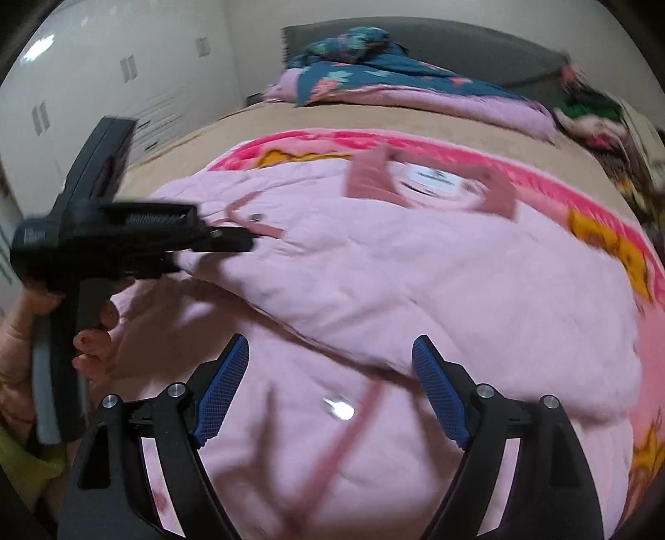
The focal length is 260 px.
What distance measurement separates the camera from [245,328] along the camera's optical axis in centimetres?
17.5

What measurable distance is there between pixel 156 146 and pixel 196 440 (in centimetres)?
228.1

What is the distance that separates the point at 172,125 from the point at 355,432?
7.839 feet

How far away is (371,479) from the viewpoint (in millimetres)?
100

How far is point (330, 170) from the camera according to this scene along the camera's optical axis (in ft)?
1.084

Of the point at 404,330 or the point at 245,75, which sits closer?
the point at 404,330

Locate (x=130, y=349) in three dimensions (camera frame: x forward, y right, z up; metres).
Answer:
(0.163, -0.173, -0.067)

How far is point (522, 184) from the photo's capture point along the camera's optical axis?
1.119 feet

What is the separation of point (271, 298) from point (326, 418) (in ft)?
0.279

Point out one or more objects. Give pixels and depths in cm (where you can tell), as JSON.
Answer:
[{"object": "blanket", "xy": [602, 232]}, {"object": "bed", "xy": [233, 128], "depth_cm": 84.5}]

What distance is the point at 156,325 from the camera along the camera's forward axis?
18.0 centimetres

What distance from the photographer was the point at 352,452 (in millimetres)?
113

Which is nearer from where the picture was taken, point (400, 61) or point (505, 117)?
point (505, 117)

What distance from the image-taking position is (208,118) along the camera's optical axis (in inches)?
73.98

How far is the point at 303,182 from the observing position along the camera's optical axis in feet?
1.039

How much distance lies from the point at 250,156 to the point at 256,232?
35.1 centimetres

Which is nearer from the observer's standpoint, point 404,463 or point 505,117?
point 404,463

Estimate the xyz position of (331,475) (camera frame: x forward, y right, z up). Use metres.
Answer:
(0.103, 0.000, -0.108)
